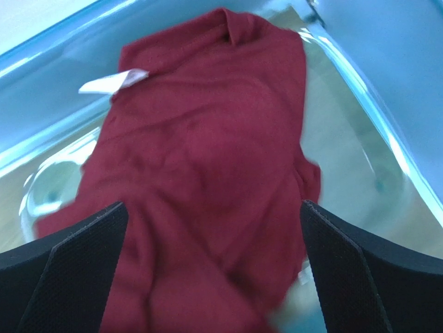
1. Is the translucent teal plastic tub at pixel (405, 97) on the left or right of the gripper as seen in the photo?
Right.
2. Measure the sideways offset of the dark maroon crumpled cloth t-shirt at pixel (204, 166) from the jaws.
0.3 inches left.
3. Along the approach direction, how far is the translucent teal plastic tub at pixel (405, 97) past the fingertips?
About 4.1 inches.
